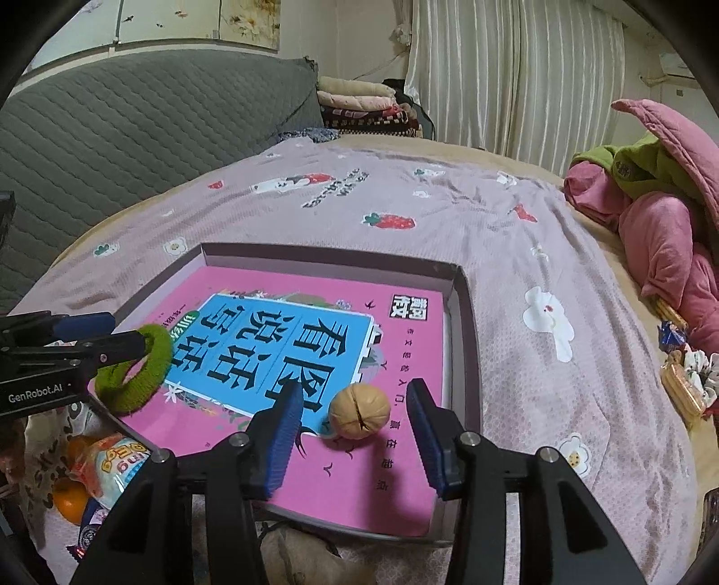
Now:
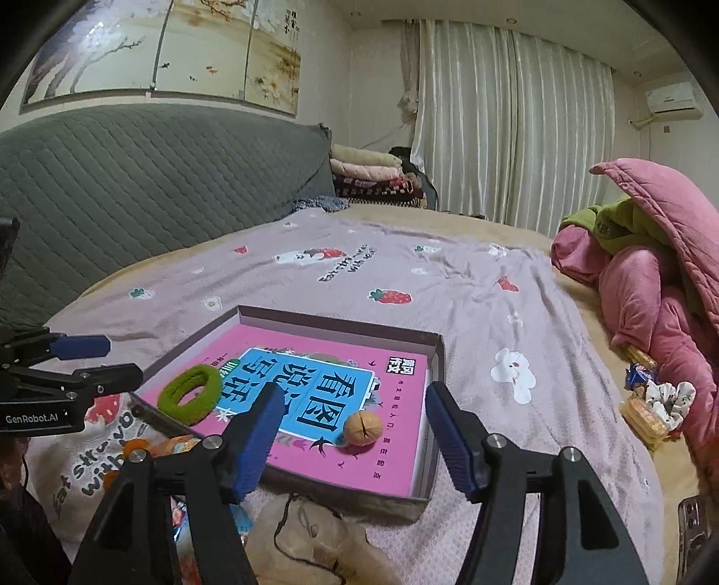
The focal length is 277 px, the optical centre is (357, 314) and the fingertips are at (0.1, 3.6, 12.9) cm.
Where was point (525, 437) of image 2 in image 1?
[571, 409]
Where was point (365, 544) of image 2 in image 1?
out of view
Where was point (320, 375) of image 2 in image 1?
[299, 324]
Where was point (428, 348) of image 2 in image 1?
[443, 282]
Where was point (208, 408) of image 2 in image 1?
[154, 384]
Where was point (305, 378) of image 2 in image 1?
[278, 330]
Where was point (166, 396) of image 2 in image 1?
[105, 373]
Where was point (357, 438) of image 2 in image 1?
[350, 431]
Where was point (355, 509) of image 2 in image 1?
[356, 539]
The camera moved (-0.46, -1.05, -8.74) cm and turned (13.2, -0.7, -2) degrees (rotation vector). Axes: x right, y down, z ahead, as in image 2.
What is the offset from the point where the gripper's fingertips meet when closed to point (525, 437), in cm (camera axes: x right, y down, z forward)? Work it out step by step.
In image 1: (571, 409)
Lens distortion: too large to triangulate
Depth by eye: about 21.9 cm
Right of the camera: about 16.8 cm
Down from the camera: about 12.3 cm
Offset = (right, down, depth) - fingertips = (16.8, 12.3, 21.9) - (0.1, 3.6, 12.9) = (16.7, 8.7, 9.0) cm
If I closed now, would that point be between the fingertips? no
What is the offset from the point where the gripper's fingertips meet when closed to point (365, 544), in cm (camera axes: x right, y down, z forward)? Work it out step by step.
In image 1: out of view, so can't triangulate
Depth by eye: about 12.1 cm
Right of the camera: about 0.5 cm
Down from the camera: about 13.5 cm
Offset = (right, down, depth) - fingertips = (0.5, 13.5, 12.1) - (0.1, 3.6, 12.9) = (0.4, 9.9, -0.8) cm
If I closed now, would that point be between the fingertips? no
